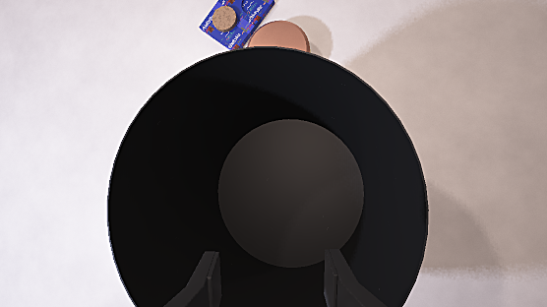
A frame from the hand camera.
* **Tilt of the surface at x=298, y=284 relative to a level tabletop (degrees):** 84°
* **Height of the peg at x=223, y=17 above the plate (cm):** 0.7 centimeters
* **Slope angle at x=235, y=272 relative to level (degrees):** 84°
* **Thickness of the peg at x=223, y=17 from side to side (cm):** 3.6 centimeters
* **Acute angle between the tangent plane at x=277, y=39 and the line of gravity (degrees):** 90°
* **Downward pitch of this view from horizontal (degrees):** 79°
